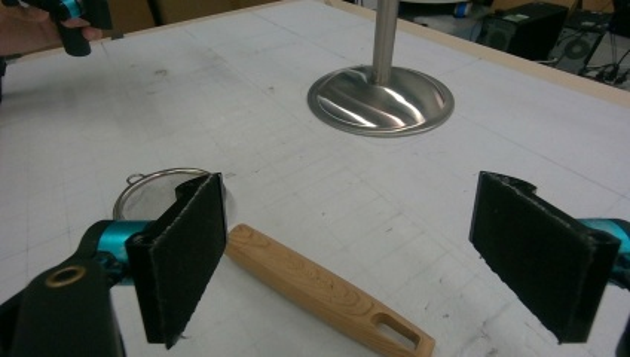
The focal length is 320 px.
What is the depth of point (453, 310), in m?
0.166
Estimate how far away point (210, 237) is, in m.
0.083
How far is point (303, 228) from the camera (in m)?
0.210
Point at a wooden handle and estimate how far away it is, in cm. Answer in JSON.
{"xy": [320, 286], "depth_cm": 16.0}
